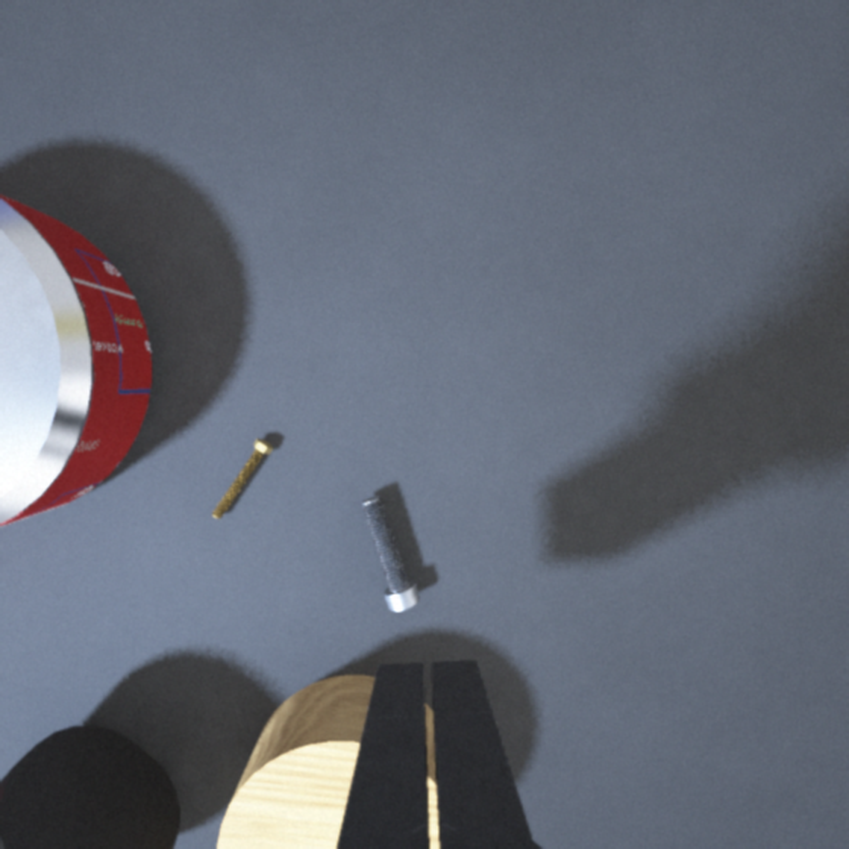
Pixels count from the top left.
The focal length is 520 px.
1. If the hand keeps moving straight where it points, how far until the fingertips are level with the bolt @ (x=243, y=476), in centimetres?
~4.5 centimetres
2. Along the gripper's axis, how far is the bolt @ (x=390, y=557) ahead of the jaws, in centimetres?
~4.2 centimetres
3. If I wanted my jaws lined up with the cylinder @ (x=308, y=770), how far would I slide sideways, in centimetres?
2.9 centimetres left
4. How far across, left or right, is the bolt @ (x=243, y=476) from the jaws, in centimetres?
5.1 centimetres left
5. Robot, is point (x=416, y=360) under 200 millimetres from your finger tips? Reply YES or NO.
YES
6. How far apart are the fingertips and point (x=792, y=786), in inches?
~5.3 inches
